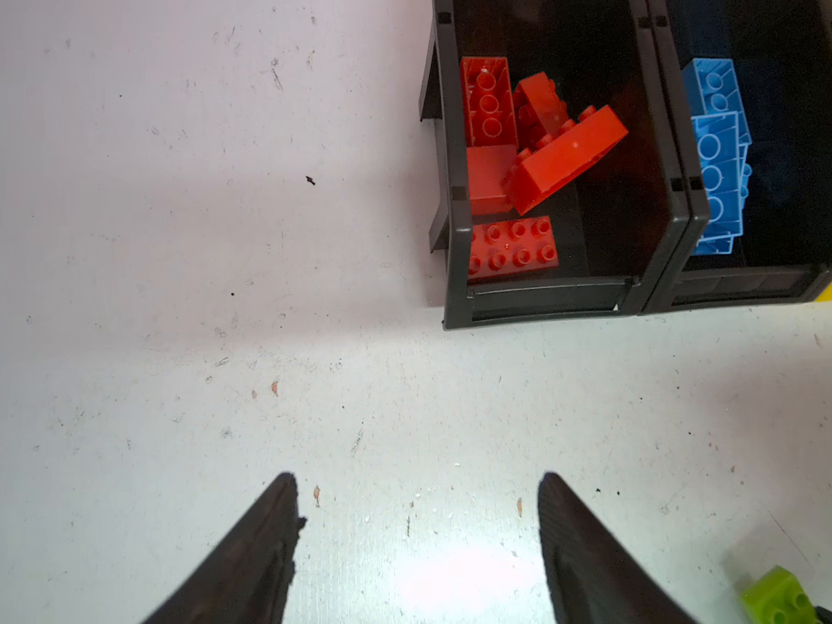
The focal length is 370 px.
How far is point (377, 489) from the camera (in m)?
0.222
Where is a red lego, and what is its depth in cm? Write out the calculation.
Position in the image: (545, 169)
Edges: (547, 135), (576, 176)
Size in the image = √((576 - 547)² + (176 - 135)²) = 50 px
Actual size ≈ 2.7 cm
Distance from the camera = focal length × actual size / size in the image = 370 × 2.7 / 50 = 20.0 cm
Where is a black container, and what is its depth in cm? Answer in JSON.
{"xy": [567, 24], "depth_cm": 23.0}
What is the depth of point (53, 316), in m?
0.221
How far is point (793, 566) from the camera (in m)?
0.236
